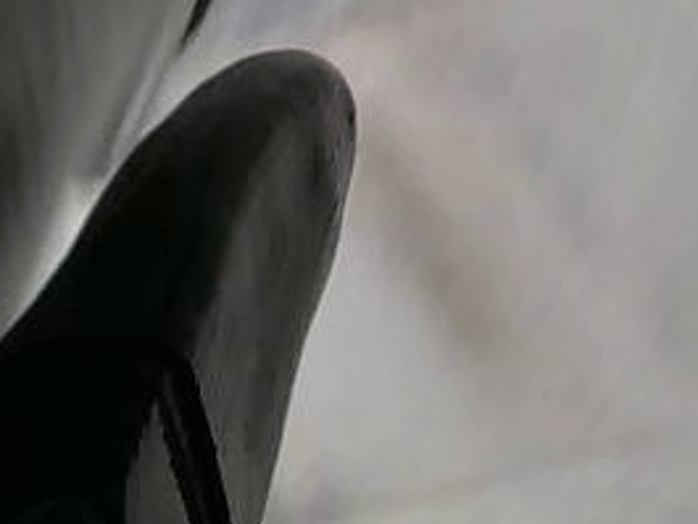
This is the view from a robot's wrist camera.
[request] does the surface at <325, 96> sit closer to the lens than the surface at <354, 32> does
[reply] yes
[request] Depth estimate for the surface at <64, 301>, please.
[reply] 6.8 cm
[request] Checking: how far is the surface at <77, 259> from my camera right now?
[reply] 7.2 cm
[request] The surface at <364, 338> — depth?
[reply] 64.4 cm
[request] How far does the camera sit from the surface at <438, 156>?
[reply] 58.6 cm
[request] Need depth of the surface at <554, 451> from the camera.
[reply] 69.6 cm
